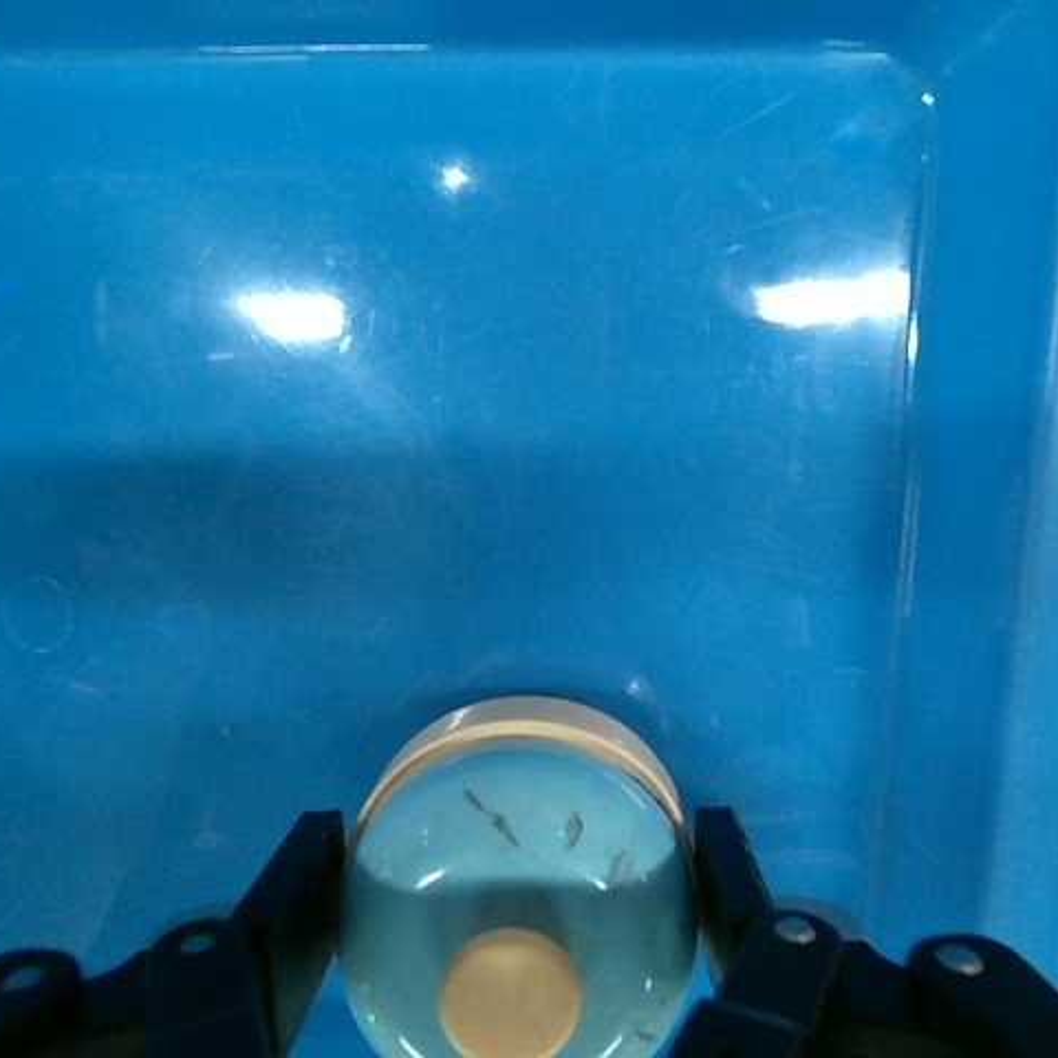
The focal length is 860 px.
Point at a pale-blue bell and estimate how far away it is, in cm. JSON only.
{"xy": [521, 871], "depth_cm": 12.1}
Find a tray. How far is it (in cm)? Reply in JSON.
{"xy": [525, 395], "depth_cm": 16.0}
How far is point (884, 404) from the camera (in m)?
0.154
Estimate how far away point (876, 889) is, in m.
0.166
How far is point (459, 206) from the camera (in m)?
0.156
